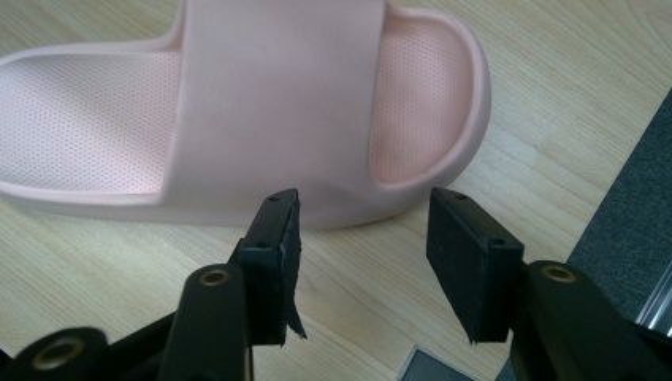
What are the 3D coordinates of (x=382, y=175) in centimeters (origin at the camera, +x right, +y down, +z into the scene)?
(2.2, -0.7, 15.5)

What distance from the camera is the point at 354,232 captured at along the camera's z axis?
0.19m

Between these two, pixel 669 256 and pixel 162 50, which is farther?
pixel 669 256

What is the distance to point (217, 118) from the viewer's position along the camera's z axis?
0.397 feet

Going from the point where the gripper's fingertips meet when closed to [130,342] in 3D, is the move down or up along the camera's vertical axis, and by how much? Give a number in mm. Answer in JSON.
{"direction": "down", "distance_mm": 19}

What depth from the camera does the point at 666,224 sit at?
832 millimetres

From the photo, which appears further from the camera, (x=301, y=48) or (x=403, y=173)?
(x=403, y=173)

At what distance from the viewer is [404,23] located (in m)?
0.17

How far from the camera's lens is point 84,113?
0.16 m

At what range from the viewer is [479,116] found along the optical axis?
0.15 metres

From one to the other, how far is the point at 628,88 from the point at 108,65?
28.0cm

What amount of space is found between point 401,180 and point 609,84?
0.14 metres

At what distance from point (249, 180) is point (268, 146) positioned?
0.053 ft

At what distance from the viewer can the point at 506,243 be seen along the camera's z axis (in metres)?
0.07

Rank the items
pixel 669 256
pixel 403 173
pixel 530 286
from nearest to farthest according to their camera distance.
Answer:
pixel 530 286
pixel 403 173
pixel 669 256

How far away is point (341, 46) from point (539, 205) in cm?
13.8

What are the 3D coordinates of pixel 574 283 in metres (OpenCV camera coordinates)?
(0.046, 0.018, 0.065)

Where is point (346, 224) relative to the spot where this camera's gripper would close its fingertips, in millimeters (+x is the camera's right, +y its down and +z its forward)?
(-3, 8, 58)

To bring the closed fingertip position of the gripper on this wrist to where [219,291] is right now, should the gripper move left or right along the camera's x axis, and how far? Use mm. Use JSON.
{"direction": "left", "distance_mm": 31}

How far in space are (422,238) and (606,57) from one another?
15.1cm

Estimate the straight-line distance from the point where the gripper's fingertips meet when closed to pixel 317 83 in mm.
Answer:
54

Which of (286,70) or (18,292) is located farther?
(18,292)

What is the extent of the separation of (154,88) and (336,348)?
6.27 inches

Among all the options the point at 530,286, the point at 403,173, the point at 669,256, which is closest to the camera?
the point at 530,286

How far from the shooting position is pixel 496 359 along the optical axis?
7.03 inches

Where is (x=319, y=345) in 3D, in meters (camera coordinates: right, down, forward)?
(-0.008, 0.081, 0.180)

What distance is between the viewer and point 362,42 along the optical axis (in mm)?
136
